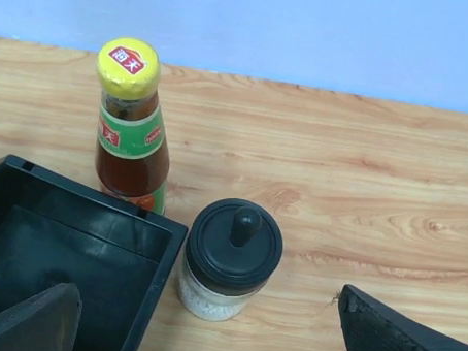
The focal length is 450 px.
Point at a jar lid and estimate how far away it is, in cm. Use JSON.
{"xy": [236, 240], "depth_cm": 27.8}
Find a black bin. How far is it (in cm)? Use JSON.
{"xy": [35, 233], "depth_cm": 37.8}
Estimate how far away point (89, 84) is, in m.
0.444
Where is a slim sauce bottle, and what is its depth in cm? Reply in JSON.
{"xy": [133, 162], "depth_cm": 28.3}
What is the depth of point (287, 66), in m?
0.465
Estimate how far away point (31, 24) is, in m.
0.433
